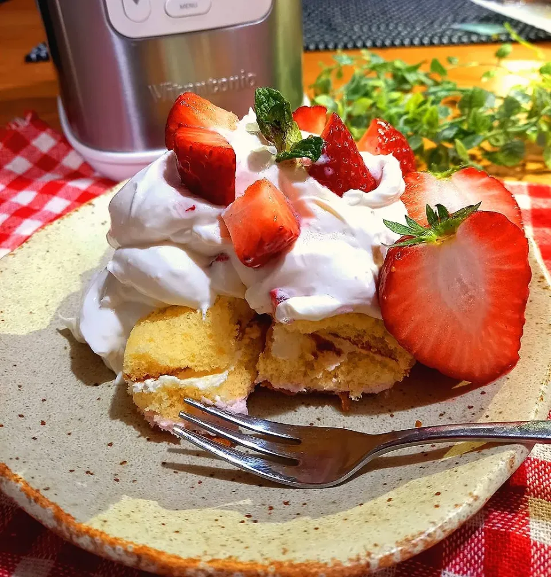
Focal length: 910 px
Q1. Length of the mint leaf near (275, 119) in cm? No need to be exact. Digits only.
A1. 2

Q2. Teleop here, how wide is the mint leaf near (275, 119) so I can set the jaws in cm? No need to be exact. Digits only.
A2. 1

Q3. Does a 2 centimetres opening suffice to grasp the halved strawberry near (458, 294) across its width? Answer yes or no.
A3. No.

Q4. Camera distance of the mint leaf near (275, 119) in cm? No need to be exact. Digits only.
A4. 25

